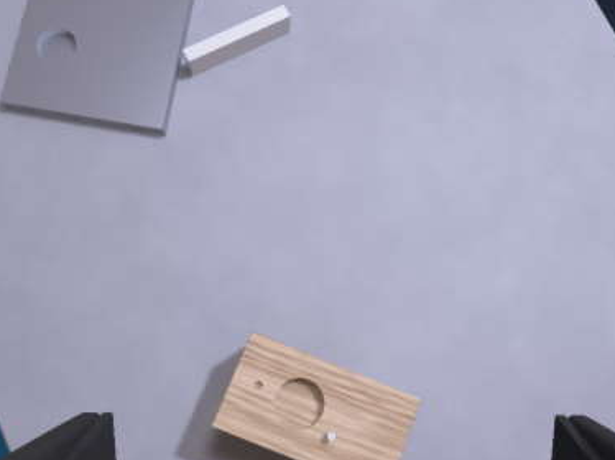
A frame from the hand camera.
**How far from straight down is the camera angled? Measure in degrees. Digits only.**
15

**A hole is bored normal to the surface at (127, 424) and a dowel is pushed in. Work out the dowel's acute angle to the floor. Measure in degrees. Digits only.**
90

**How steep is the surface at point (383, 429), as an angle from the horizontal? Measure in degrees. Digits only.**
0

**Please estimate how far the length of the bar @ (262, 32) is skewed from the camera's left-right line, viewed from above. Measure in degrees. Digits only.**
29

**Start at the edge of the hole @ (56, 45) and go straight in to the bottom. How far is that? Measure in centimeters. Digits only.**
0.8

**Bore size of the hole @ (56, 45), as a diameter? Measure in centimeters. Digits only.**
2.7

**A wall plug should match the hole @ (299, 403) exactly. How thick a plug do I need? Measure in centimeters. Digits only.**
2.9

